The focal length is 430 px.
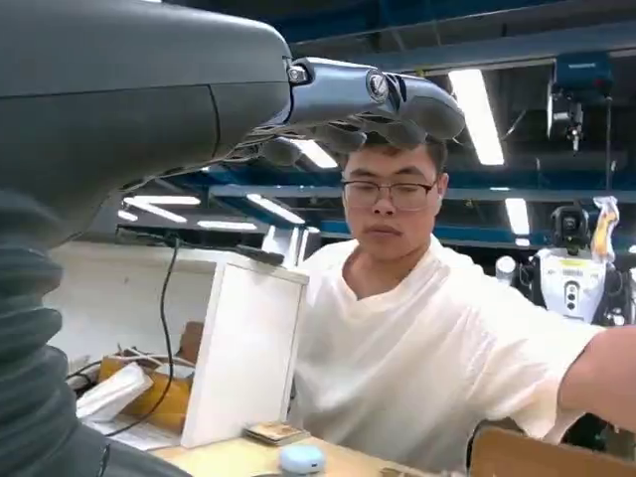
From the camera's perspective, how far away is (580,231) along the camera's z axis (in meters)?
1.899

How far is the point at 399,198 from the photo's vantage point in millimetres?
602

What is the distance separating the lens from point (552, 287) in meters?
1.808

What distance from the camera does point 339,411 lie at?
676 millimetres

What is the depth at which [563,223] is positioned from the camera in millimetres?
1952

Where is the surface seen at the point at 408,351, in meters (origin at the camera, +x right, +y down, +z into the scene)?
(0.137, 0.169, 0.640)

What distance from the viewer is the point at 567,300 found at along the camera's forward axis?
5.781ft

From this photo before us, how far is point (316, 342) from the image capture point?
737 millimetres

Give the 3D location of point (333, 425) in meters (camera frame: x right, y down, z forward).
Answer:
(0.025, 0.300, 0.686)

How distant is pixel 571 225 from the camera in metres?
1.932

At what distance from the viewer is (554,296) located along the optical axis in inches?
70.67
